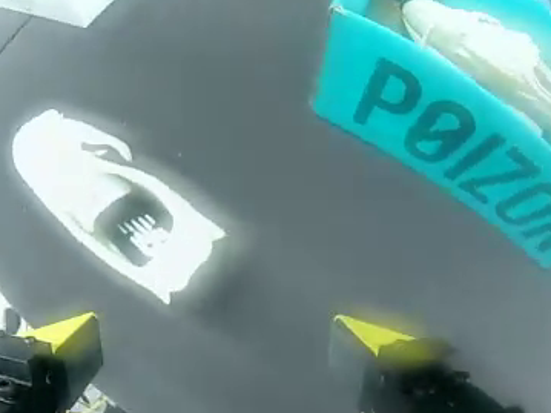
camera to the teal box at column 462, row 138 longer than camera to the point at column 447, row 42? no
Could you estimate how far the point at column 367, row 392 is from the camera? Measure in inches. 3.1in
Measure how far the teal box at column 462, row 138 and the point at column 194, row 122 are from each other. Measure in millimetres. 289mm
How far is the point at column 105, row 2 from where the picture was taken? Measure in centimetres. 40.3cm
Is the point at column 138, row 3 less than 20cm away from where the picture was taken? no
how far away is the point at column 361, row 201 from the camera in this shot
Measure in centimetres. 34.2cm
